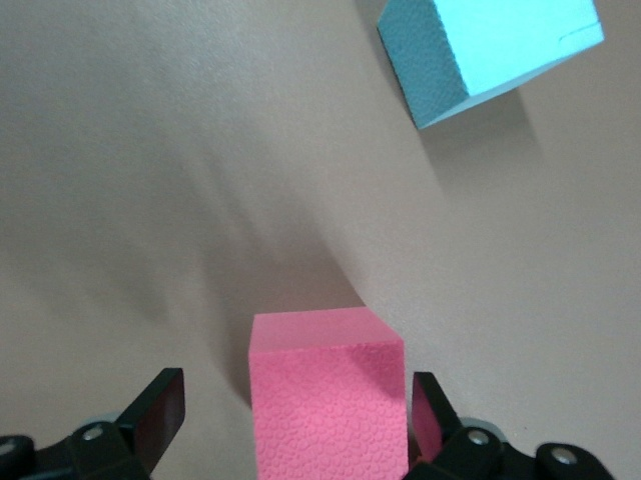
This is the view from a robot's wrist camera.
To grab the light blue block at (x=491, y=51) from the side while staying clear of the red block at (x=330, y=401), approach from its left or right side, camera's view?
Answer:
right
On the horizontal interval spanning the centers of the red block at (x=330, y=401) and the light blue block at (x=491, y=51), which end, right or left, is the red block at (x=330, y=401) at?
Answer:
left
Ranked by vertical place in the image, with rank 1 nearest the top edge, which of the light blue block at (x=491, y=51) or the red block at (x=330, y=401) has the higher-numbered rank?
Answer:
the red block
